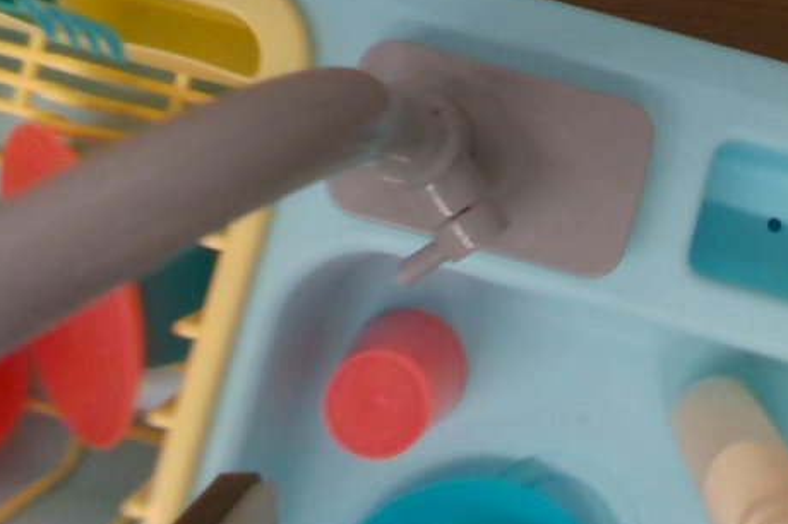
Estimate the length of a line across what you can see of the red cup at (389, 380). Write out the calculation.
Actual span ≈ 3.2 cm
Edges: (354, 346), (432, 423)
Apparent span = sqrt((432 - 354)^2 + (423 - 346)^2) = 110 px
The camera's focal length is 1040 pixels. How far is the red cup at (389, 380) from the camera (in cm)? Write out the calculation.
Depth = focal length * actual span / apparent span = 1040 * 3.2 / 110 = 30.3 cm
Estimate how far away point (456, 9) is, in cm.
29.8
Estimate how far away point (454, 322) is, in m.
0.355
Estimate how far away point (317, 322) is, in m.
0.334
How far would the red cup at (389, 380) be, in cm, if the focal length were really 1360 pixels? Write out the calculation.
Depth = focal length * actual span / apparent span = 1360 * 3.2 / 110 = 39.6 cm
